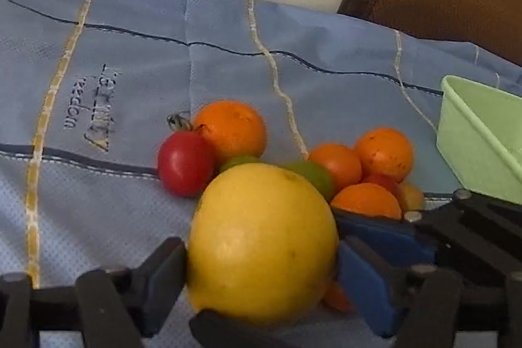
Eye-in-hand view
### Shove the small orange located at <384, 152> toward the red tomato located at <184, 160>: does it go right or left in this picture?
Left

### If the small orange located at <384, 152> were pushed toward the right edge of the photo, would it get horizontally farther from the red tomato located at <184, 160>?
Yes

